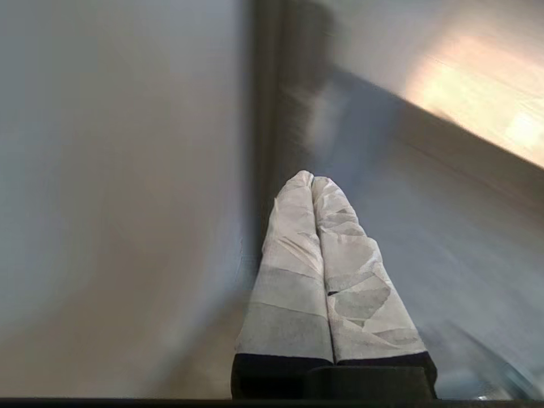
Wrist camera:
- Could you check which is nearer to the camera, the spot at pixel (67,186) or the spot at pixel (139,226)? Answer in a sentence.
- The spot at pixel (67,186) and the spot at pixel (139,226) differ in depth, and the closer of them is the spot at pixel (67,186).
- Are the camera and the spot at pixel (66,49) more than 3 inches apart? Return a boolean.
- true
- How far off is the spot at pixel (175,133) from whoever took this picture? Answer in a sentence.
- From the look of it, the spot at pixel (175,133) is 14.0 inches from the camera.
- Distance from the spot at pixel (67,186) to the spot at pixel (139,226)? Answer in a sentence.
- The distance from the spot at pixel (139,226) to the spot at pixel (67,186) is 4.6 inches.
